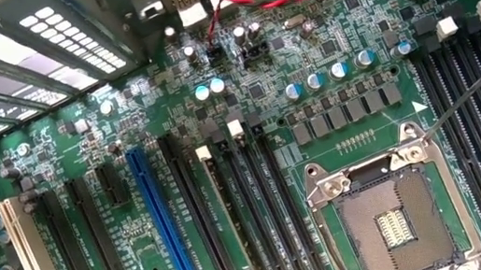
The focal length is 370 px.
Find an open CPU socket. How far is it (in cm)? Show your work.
Location: (398, 230)
Edges: (334, 261), (465, 203)
Span in the image = √((465 - 334)² + (261 - 203)²) = 143 px
Actual span ≈ 7.7 cm
Distance = focal length · actual span / span in the image = 370 · 7.7 / 143 = 19.9 cm
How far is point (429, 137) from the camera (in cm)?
19.4
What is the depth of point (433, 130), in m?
0.184
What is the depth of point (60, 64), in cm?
17.2
